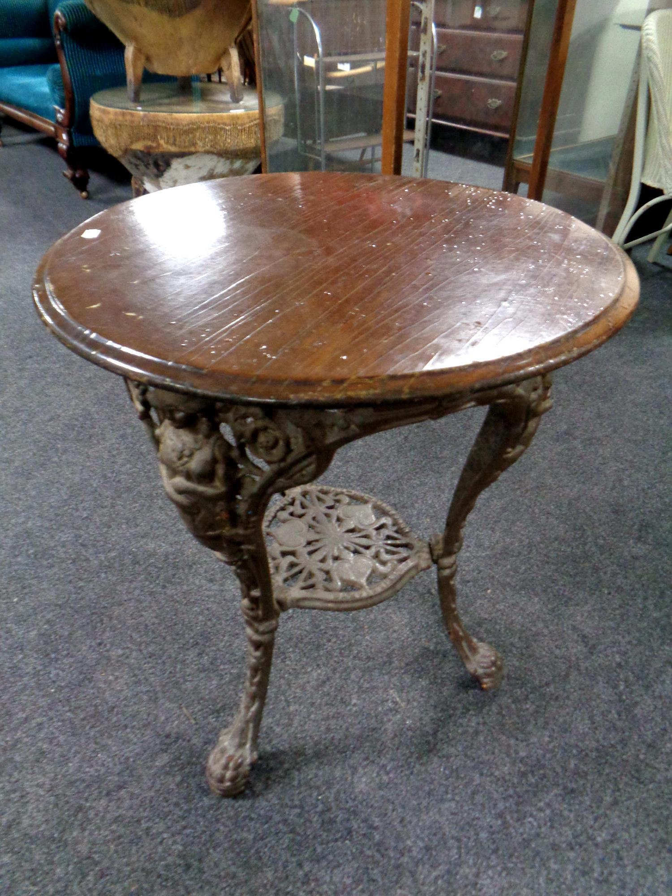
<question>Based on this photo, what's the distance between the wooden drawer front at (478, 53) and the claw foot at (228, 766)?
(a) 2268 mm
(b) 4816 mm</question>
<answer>a</answer>
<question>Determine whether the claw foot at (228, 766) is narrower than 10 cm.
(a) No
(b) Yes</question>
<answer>b</answer>
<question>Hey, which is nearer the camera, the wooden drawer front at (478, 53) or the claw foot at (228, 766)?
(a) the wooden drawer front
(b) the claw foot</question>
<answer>b</answer>
